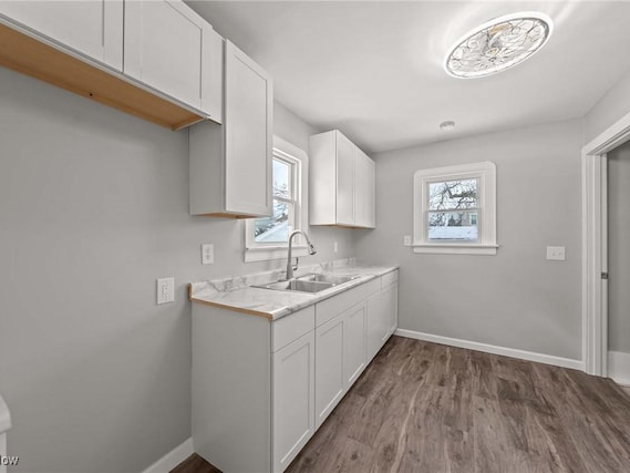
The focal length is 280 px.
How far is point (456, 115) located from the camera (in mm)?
2702

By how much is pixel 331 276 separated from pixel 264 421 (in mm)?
1453

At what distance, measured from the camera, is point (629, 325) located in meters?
2.48

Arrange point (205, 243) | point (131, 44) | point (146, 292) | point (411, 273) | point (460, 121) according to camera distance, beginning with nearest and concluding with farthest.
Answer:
1. point (131, 44)
2. point (146, 292)
3. point (205, 243)
4. point (460, 121)
5. point (411, 273)

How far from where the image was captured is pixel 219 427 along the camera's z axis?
4.93 feet

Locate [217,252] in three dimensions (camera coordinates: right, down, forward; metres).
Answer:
(-0.64, 0.10, 1.81)

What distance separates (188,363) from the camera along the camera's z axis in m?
1.63

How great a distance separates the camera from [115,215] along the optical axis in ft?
4.26

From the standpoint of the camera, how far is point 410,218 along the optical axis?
356 cm

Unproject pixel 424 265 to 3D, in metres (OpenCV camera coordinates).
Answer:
(1.34, 0.35, 3.45)

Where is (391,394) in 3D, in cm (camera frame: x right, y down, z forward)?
(60, 126, 223)

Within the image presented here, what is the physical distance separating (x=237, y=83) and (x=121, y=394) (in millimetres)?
1690

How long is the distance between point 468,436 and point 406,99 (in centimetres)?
251

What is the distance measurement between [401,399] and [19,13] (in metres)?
2.80

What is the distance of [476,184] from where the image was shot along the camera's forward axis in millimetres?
3233

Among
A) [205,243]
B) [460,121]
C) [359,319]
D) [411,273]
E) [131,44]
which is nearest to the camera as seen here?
[131,44]

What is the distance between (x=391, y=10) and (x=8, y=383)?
7.65 feet

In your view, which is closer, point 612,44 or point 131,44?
point 131,44

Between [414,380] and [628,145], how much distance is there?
9.15 feet

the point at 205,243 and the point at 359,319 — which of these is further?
the point at 359,319

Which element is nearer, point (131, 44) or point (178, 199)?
point (131, 44)

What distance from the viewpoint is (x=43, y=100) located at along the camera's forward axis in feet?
3.55

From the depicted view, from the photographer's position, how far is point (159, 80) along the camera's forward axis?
1167mm
